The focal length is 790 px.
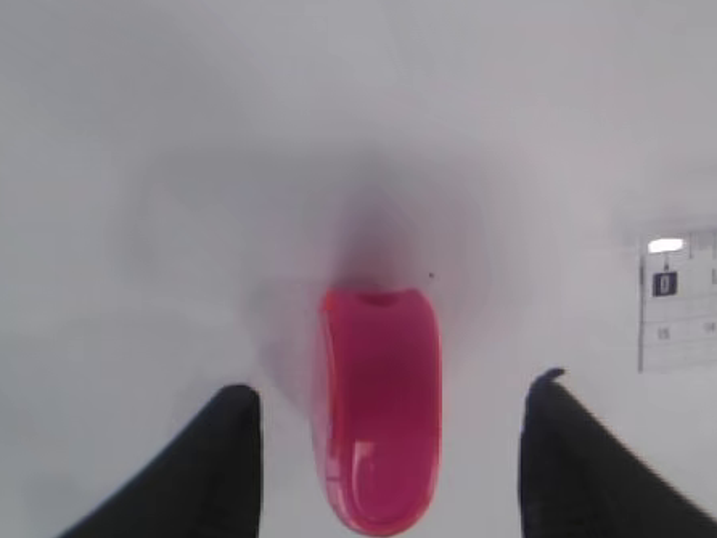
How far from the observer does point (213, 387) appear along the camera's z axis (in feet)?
0.526

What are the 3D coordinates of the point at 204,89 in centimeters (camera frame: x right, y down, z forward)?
(-2.8, -3.2, 14.2)

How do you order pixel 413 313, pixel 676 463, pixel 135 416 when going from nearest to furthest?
1. pixel 413 313
2. pixel 135 416
3. pixel 676 463

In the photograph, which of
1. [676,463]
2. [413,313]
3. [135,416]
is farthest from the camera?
[676,463]

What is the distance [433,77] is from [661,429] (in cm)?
9.5

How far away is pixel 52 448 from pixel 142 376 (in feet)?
0.075

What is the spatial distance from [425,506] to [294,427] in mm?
42

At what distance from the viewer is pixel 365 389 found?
12.8cm

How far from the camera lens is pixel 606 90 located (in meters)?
0.152

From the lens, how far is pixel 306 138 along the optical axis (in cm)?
14.7

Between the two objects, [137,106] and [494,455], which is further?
[494,455]

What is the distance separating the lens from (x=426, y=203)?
0.154 m

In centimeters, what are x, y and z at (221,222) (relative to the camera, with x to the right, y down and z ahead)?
(-2.6, -0.9, 15.0)

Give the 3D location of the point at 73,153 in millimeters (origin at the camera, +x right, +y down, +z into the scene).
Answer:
(-51, -21, 142)

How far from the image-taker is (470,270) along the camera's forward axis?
16.0 cm

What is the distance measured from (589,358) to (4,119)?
12.4 cm

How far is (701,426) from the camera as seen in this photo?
18.0 centimetres

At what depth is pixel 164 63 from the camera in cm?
13.9

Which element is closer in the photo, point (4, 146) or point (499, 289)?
point (4, 146)

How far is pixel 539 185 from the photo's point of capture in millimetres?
156

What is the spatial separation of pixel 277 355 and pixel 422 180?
0.149ft

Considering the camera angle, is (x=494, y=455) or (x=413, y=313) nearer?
(x=413, y=313)

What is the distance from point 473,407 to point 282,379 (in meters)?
0.041
